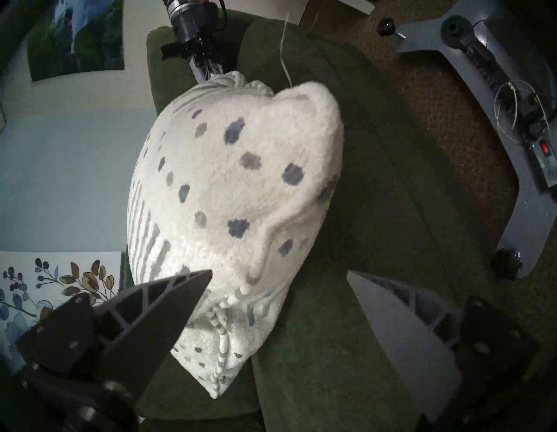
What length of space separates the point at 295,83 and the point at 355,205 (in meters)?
0.270

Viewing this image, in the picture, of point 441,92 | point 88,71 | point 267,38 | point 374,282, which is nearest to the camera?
point 374,282

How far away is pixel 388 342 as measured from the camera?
0.079 m

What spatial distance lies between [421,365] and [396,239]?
0.657ft

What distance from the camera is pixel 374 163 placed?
290 millimetres

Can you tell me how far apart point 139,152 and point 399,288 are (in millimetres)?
1688

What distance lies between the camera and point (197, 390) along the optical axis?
0.559 meters

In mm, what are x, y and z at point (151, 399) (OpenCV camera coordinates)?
(-405, 586, 546)

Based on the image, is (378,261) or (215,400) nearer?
(378,261)

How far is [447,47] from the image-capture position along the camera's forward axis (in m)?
0.403

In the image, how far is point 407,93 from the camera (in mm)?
631

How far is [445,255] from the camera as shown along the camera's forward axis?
0.292m

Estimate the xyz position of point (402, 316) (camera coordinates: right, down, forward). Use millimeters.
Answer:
(46, 37, 73)

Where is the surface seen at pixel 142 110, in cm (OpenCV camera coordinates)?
(-107.4, -84.5, 151.8)

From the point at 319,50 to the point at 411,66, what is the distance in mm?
368

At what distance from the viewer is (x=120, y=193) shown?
1186 mm

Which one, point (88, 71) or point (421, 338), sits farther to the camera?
point (88, 71)

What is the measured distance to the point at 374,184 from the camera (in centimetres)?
27.1

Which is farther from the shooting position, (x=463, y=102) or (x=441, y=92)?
(x=441, y=92)

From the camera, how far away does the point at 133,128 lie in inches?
56.02

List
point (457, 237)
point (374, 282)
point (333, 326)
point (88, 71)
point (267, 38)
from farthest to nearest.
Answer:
point (88, 71), point (267, 38), point (457, 237), point (333, 326), point (374, 282)

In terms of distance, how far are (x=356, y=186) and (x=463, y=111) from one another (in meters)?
0.515

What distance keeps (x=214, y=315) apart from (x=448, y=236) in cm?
36.2
